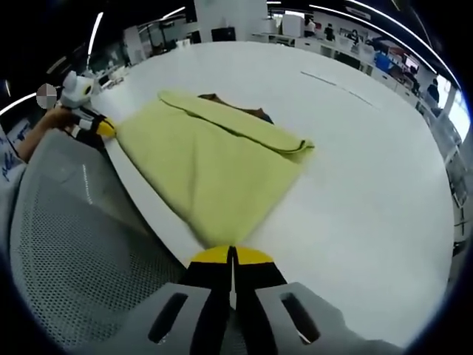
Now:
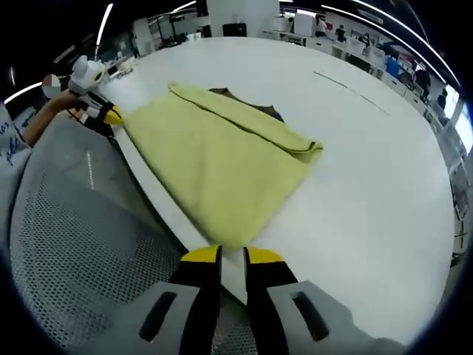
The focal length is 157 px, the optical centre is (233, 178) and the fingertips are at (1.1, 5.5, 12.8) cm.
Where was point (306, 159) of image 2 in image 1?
[297, 159]
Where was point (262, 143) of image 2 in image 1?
[252, 146]
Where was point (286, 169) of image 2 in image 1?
[277, 170]
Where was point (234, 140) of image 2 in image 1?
[225, 145]
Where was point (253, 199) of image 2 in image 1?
[243, 201]
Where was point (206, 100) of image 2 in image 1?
[195, 107]
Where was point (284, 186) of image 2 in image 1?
[276, 186]
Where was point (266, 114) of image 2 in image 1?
[255, 117]
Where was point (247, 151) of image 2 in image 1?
[238, 155]
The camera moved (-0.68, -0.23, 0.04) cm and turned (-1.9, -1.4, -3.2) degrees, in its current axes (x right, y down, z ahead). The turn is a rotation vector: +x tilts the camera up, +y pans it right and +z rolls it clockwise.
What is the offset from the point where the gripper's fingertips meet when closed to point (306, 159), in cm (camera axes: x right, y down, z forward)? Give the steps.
Match in image 1: (297, 159)
Lens distortion: small
Corrected for the turn = (297, 159) rotated by (1.9, 1.4, 3.2) degrees = (303, 157)
Shift in x = 303 - 306 = -3 px, too small to triangulate
Estimated depth ≈ 18.8 cm
Right of the camera ≈ 9.5 cm
Down from the camera ≈ -2.4 cm
Offset = (right, down, depth) - fingertips = (9.5, -2.4, 18.8) - (1.1, 5.5, 12.8) = (8.4, -7.9, 6.0) cm
Between the fingers? no
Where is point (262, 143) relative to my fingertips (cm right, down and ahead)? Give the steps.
Match in image 1: (252, 146)
Lens distortion: small
Corrected for the turn = (252, 146) rotated by (1.9, 1.4, 3.2) degrees = (258, 142)
Shift in x = 258 - 262 = -4 px, too small to triangulate
Estimated depth ≈ 20.1 cm
Right of the camera ≈ 3.9 cm
Down from the camera ≈ -4.5 cm
Offset = (right, down, depth) - fingertips = (3.9, -4.5, 20.1) - (1.1, 5.5, 12.8) = (2.8, -10.0, 7.3) cm
Between the fingers? no
